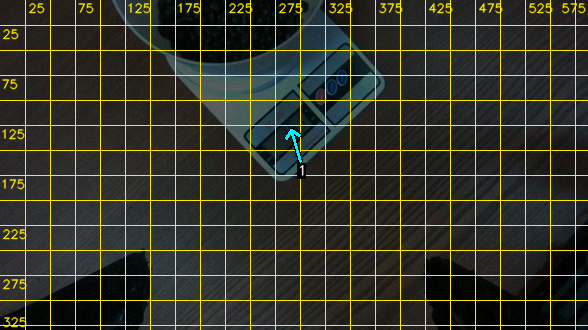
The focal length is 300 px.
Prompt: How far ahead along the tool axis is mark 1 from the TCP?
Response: ~20.8 centimeters

